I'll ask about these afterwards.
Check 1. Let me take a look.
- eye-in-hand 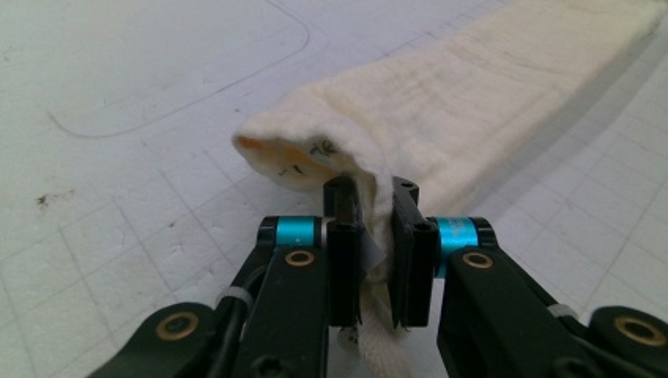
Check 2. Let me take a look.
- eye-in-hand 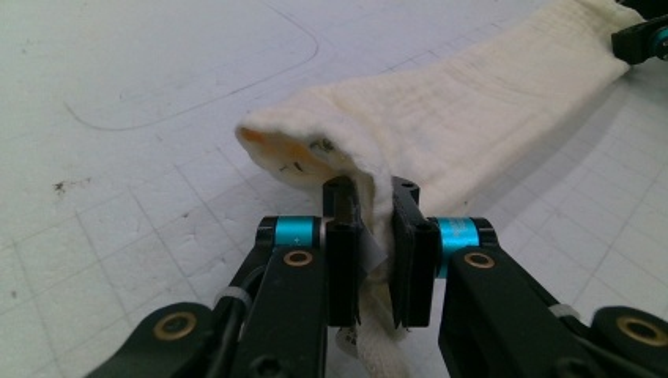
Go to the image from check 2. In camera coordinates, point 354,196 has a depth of ten centimetres.
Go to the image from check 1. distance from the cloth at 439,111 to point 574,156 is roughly seven centimetres
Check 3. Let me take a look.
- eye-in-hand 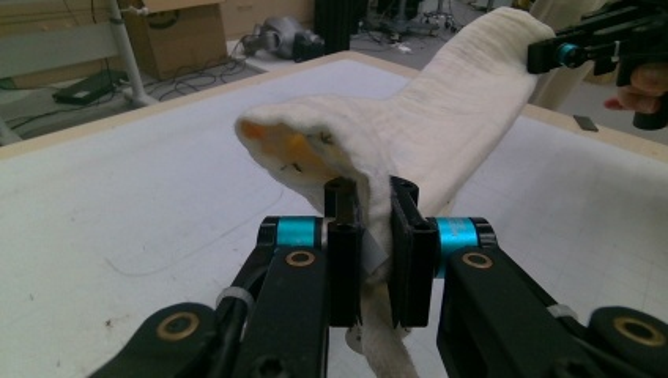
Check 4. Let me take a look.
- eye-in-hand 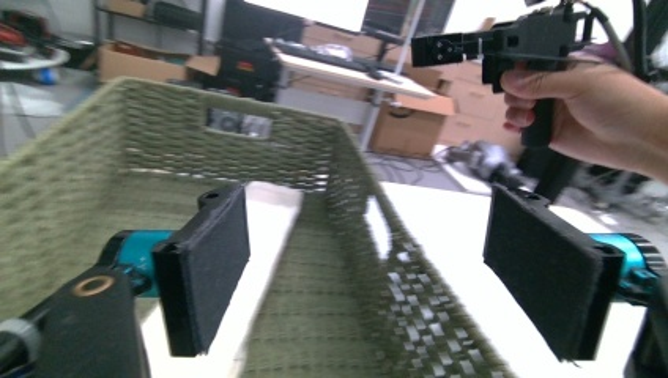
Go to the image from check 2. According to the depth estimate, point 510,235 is fourteen centimetres from the camera.
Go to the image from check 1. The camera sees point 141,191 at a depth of fourteen centimetres.
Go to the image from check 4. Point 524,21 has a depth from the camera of twenty-five centimetres.
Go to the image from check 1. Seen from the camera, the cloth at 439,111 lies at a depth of fifteen centimetres.
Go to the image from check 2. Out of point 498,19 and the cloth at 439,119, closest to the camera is the cloth at 439,119.
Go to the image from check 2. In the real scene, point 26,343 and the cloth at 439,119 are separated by eighteen centimetres, point to point.
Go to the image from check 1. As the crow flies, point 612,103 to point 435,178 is fourteen centimetres.
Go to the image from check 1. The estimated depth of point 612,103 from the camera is eighteen centimetres.
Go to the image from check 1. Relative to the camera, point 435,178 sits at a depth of twelve centimetres.
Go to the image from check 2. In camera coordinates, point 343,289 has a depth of eight centimetres.
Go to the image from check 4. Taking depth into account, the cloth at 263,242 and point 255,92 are two hundred fifty-six centimetres apart.
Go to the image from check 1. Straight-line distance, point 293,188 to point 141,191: six centimetres.
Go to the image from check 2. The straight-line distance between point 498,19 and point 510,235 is twenty-one centimetres.
